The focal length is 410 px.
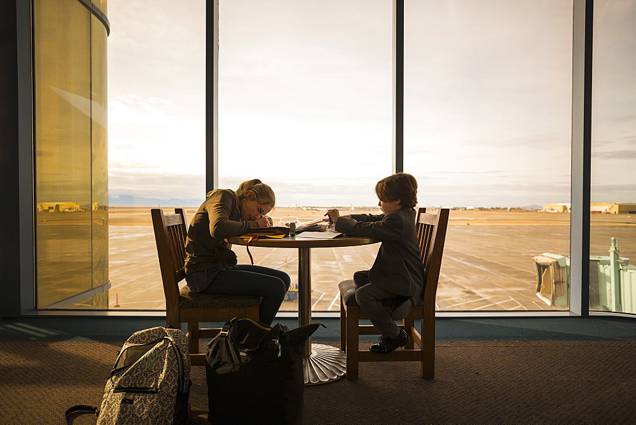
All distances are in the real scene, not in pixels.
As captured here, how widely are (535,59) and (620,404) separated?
103 inches

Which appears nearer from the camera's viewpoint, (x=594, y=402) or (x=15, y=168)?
(x=594, y=402)

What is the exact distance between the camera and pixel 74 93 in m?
3.41

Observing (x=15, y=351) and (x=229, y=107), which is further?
(x=229, y=107)

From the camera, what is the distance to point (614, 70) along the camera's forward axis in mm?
3246

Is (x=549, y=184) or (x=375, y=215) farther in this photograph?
(x=549, y=184)

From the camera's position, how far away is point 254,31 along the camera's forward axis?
3342 mm

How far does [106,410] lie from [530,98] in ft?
11.6

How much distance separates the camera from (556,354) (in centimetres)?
246

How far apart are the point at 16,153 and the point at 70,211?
582mm

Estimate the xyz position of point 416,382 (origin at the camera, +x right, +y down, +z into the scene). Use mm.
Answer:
(496, 851, 2080)

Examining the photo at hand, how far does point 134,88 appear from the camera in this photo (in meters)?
3.37

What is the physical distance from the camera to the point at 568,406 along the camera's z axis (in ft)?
5.98

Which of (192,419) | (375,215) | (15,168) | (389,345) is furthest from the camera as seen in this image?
(15,168)

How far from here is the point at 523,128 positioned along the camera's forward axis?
3.41 metres

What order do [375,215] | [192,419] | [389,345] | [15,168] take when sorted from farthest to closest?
1. [15,168]
2. [375,215]
3. [389,345]
4. [192,419]

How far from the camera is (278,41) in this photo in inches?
132

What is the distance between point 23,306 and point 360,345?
2.66 meters

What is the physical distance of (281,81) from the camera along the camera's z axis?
135 inches

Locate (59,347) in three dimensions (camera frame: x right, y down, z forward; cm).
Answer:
(-160, 83, 257)

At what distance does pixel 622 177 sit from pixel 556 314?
3.91ft

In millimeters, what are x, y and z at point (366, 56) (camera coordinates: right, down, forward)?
(392, -1269, 3383)

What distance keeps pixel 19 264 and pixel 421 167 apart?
10.6 ft
